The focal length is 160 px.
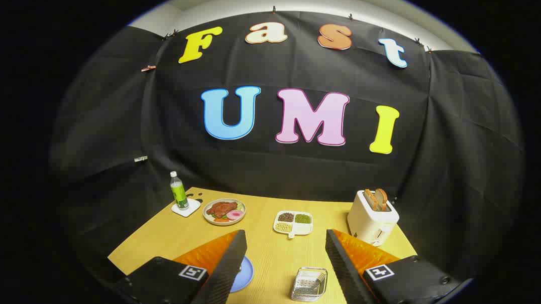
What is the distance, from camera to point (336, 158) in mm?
807

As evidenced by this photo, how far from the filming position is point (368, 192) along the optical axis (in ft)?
1.710

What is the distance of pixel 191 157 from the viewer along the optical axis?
908 mm

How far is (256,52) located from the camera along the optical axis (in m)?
0.731

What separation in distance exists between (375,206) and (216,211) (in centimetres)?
65.4

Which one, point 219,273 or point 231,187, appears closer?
point 219,273

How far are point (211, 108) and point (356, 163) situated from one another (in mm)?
852

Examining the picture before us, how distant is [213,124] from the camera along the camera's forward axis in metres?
0.843

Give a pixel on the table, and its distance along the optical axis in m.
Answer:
(270,255), 0.434 m

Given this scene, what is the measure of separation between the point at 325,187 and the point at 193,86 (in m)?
1.010

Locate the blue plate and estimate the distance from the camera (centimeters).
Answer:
(243, 274), 34.2 centimeters

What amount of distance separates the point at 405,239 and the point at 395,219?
22.1 cm

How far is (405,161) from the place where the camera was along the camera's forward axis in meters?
0.758

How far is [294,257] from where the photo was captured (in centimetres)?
42.3

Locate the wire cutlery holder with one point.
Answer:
(309,284)

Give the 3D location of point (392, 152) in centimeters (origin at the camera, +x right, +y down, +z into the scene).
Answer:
(68.9, -1.9, 75.9)

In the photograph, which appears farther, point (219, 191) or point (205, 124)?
point (219, 191)

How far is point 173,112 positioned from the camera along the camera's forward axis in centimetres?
85.8

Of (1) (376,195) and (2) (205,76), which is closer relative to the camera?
(1) (376,195)

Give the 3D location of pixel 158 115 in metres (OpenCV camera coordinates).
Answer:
(-0.736, -0.298, 0.876)
